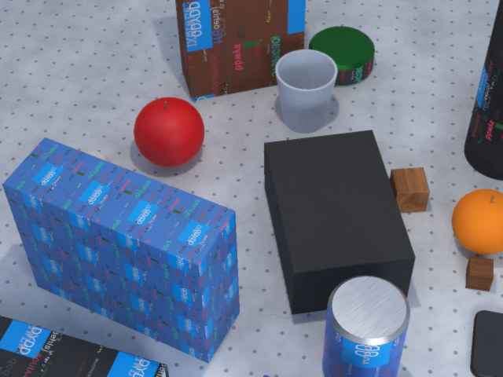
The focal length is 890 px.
1. Given the can at column 346, row 53 and the cube at column 479, row 273, return the one closer to the camera. Return JSON.
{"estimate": "cube"}
2. Any idea how far the cube at column 479, row 273 is from the cup at column 305, row 75? [mm] Return JSON.
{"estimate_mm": 330}
3. Could you estimate how far the cup at column 305, row 75 is from the camera? [mm] Return JSON.
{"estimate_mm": 1087}
4. please estimate depth for pixel column 51, row 353
[mm] Return JSON.
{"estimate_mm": 855}
5. Let me know the depth of pixel column 271, row 343. [mm] Return JSON.
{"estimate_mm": 896}
